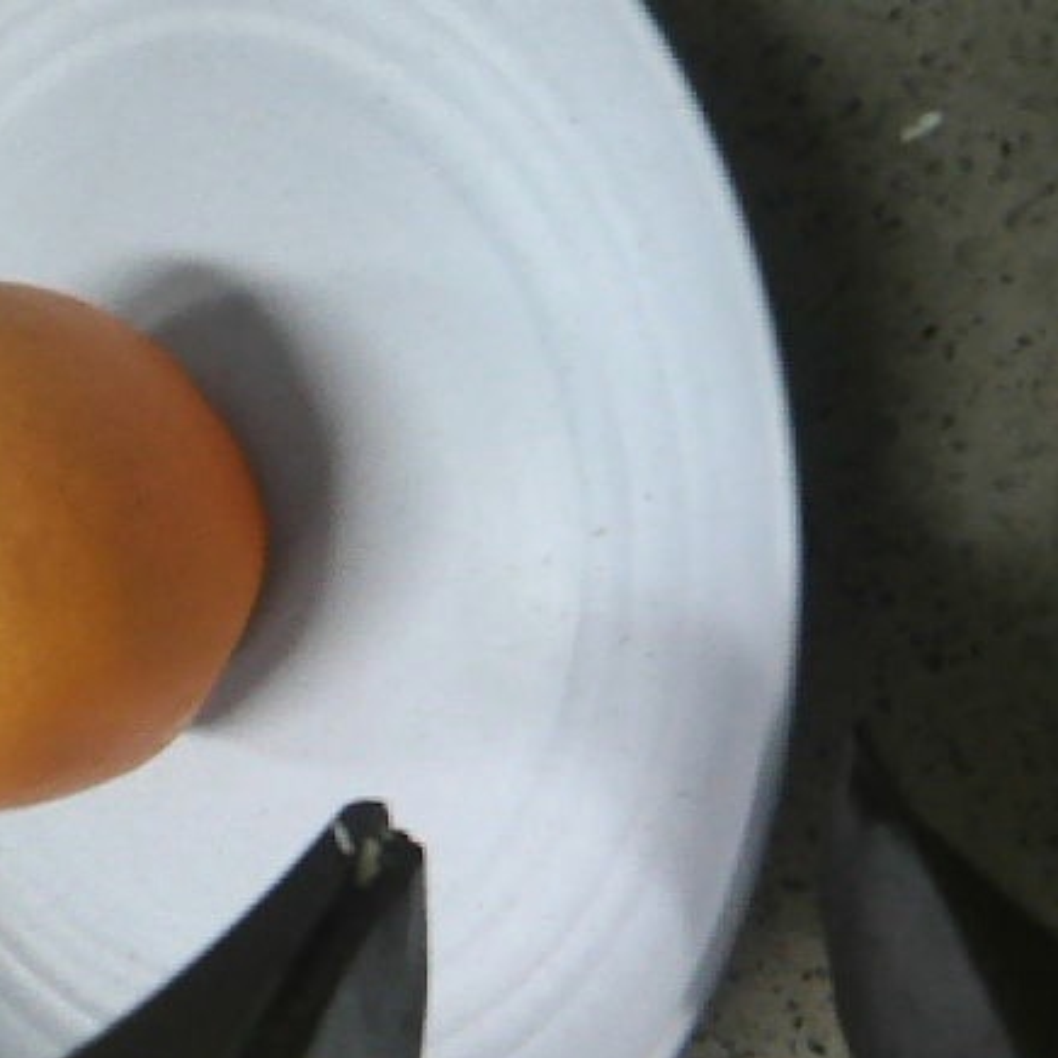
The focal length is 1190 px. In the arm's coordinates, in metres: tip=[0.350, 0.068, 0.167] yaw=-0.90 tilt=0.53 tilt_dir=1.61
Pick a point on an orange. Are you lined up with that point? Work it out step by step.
Orange: at (47, 522)
Going straight down, the gripper lands at: (716, 812)
Gap right in the image ≈ -0.075 m
Gap up in the image ≈ 0.037 m
Image right, in the arm's axes = (cos(yaw), sin(yaw)) = (cos(-0.90), sin(-0.90)) = (0.622, -0.783)
Image up, in the arm's axes = (-sin(yaw), cos(yaw)) = (0.783, 0.622)
Move = gap right × image right + gap up × image up = -0.075 × (0.622, -0.783) + 0.037 × (0.783, 0.622) = (-0.018, 0.082) m
Target = tip + move = (0.350, 0.068) + (-0.018, 0.082) = (0.332, 0.150) m
Distance to move = √((-0.018)² + 0.082²) = 0.084 m
Lined up (within 0.02 m)? 0.084 ≥ 0.02, so no
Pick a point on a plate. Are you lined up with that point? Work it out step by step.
Plate: at (435, 236)
Going straight down, the gripper lands at: (716, 812)
Gap right in the image ≈ -0.047 m
Gap up in the image ≈ 0.076 m
Image right, in the arm's axes = (cos(yaw), sin(yaw)) = (cos(-0.90), sin(-0.90)) = (0.622, -0.783)
Image up, in the arm's axes = (-sin(yaw), cos(yaw)) = (0.783, 0.622)
Move = gap right × image right + gap up × image up = -0.047 × (0.622, -0.783) + 0.076 × (0.783, 0.622) = (0.030, 0.084) m
Target = tip + move = (0.350, 0.068) + (0.030, 0.084) = (0.380, 0.152) m
Distance to move = √(0.030² + 0.084²) = 0.089 m
Lined up (within 0.02 m)? 0.089 ≥ 0.02, so no
